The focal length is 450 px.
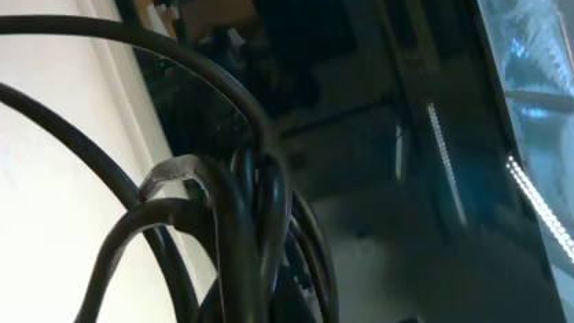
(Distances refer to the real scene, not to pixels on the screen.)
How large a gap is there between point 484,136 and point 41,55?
2.130 metres

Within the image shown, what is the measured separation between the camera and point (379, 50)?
2053 mm

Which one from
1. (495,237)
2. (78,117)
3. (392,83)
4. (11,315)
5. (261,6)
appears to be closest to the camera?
(78,117)

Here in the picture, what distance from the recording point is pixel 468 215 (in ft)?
7.525

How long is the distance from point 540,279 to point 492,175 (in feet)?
2.059

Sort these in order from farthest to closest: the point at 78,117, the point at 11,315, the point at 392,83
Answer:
1. the point at 392,83
2. the point at 11,315
3. the point at 78,117

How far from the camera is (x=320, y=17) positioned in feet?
6.495

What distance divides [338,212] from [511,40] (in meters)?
1.154

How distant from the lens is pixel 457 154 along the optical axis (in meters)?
2.226

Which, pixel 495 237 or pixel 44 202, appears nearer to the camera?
pixel 44 202

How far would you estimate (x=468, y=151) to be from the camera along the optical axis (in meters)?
2.231

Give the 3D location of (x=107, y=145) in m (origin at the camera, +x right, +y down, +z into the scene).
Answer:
(-0.218, -0.020, 0.529)

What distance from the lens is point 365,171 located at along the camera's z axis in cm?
217.5

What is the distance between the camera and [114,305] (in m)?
0.562

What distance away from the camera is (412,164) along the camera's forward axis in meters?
2.202

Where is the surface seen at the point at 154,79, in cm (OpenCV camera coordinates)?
(-17.1, -10.6, 56.0)

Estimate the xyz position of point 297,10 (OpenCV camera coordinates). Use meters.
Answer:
(0.044, -0.675, 1.956)

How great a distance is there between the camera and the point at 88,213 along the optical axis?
541 mm

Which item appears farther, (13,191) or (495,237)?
(495,237)

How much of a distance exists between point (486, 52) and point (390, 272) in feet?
3.832

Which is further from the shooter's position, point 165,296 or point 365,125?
point 365,125

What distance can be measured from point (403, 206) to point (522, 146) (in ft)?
2.177

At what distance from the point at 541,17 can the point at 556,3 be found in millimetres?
81
